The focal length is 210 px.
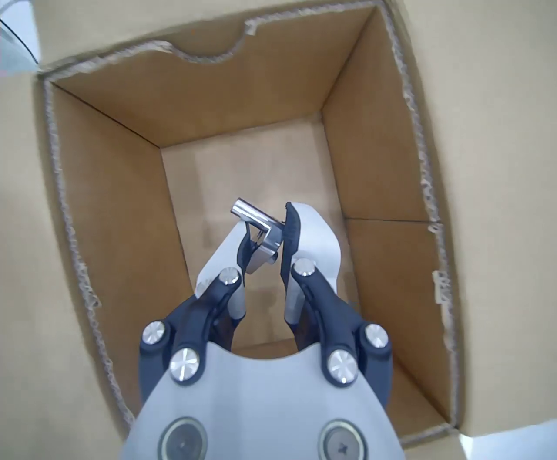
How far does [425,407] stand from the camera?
148 millimetres

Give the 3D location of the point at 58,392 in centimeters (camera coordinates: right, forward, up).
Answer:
(-14.3, 12.1, -11.5)

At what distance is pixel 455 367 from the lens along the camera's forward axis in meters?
0.127

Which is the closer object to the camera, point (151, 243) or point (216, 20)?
point (216, 20)

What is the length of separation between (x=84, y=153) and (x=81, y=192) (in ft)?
0.104

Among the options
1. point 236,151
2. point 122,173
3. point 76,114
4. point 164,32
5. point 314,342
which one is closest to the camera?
point 314,342

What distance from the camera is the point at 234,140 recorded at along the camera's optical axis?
270 mm

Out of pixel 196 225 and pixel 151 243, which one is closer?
pixel 151 243

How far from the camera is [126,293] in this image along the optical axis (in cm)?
16.1

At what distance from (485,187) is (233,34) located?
7.23 inches

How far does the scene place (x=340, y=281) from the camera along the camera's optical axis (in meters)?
0.277

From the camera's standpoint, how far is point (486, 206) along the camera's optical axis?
0.112 meters

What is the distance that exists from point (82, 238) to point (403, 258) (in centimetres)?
23.4

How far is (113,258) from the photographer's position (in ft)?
0.514

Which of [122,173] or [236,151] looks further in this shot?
[236,151]

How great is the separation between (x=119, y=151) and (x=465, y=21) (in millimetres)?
278

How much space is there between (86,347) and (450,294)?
0.232 metres

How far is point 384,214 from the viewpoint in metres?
0.178

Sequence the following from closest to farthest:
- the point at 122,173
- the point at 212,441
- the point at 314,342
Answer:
the point at 212,441 < the point at 314,342 < the point at 122,173

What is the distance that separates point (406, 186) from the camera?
0.142 m

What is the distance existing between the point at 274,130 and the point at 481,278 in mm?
250

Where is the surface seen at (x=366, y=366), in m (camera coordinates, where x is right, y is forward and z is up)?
(0.028, 0.060, -0.044)

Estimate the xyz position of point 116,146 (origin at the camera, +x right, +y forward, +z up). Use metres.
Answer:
(-0.144, 0.186, 0.069)
